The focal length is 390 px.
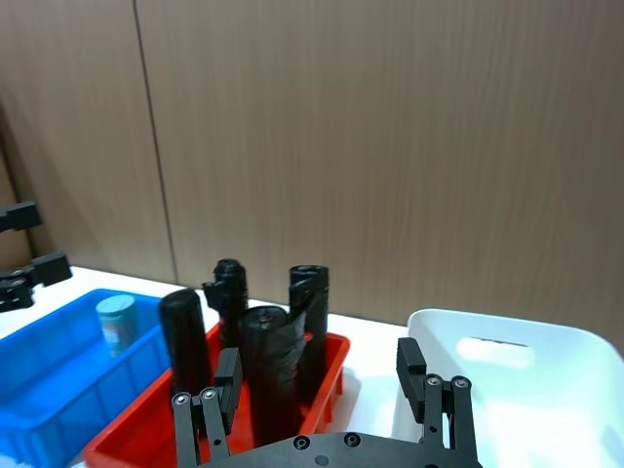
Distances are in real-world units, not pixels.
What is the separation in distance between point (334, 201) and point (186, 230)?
300mm

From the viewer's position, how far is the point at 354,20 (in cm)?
50.4

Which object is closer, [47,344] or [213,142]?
[47,344]

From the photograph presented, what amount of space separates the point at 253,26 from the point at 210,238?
360 mm

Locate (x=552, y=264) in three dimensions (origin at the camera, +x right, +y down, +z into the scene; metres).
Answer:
(0.326, 0.040, 0.513)

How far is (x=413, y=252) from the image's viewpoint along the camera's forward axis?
0.578 metres

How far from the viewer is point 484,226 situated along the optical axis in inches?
20.81

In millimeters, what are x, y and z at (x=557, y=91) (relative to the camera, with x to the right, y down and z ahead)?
(291, -169, 448)

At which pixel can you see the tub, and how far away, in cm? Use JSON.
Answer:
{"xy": [117, 324], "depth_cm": 52.0}

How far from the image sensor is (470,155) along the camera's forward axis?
0.506 m

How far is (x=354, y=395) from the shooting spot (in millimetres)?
482

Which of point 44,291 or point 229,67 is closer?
point 229,67

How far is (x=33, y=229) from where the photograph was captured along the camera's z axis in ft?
2.864

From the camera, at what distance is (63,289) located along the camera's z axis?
76.8 centimetres

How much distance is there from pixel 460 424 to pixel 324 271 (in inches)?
12.34

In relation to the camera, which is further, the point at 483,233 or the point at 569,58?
the point at 483,233

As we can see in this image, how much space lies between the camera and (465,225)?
538 mm

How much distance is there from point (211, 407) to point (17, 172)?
0.943 meters
